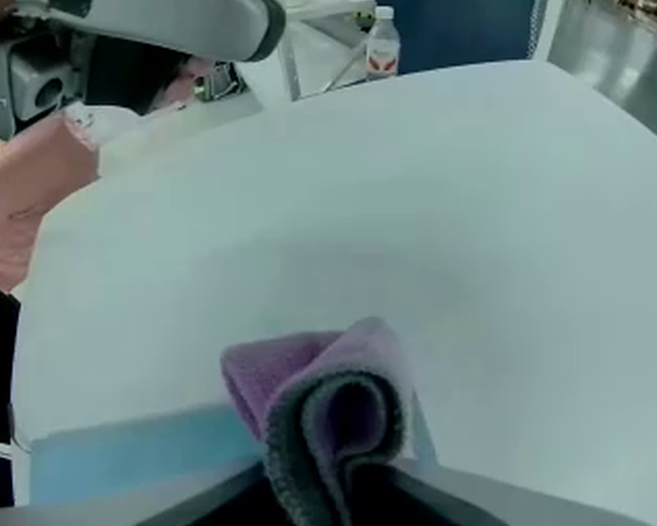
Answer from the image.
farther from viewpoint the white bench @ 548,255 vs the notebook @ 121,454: the white bench
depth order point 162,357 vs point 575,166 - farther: point 575,166
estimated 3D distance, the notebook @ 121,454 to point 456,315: 18.9 cm
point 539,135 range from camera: 24.0 cm
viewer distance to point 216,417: 13.3 cm
